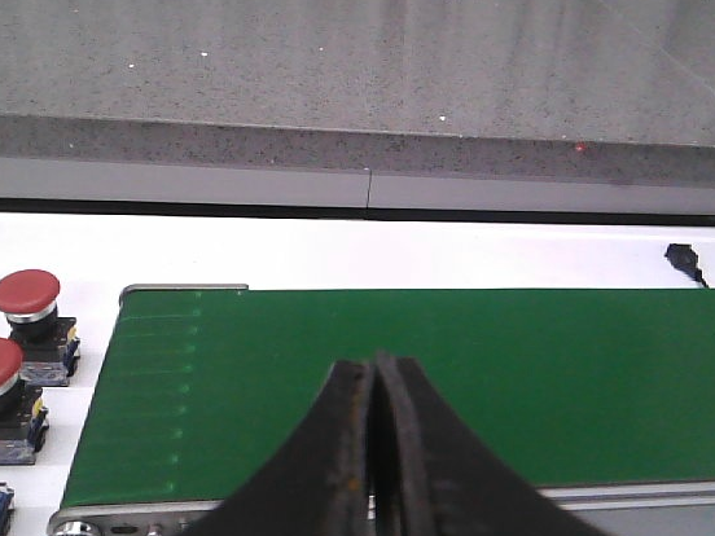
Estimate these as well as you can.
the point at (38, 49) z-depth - 62.4 cm
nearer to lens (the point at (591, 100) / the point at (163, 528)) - The point at (163, 528)
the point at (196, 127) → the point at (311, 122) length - 9.7 cm
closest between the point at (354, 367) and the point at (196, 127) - The point at (354, 367)
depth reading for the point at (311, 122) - 55.2 cm
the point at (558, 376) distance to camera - 37.7 cm
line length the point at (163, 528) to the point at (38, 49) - 51.3 cm
